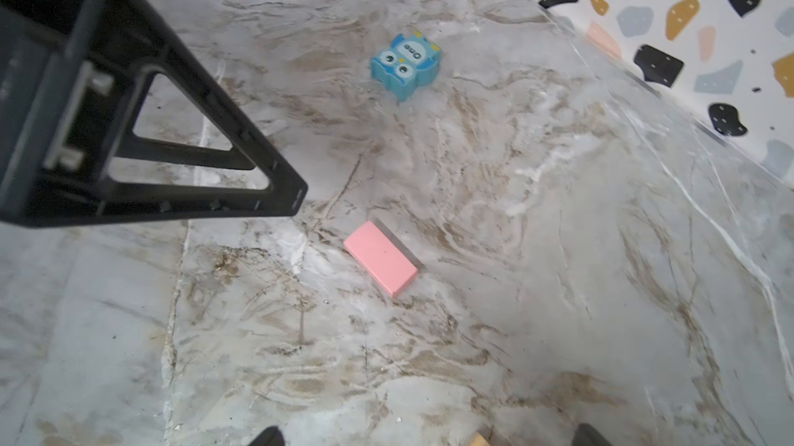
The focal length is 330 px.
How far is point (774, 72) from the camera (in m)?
0.342
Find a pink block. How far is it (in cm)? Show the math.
Pixel: (375, 252)
Opposite edges: (355, 230), (407, 285)
Span in the image = √((407 − 355)² + (285 − 230)²) = 76 px
True span ≈ 6.2 cm
Distance from the camera = focal length × true span ÷ span in the image = 330 × 6.2 ÷ 76 = 26.9 cm
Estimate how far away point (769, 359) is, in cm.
29.2
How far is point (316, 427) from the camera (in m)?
0.240
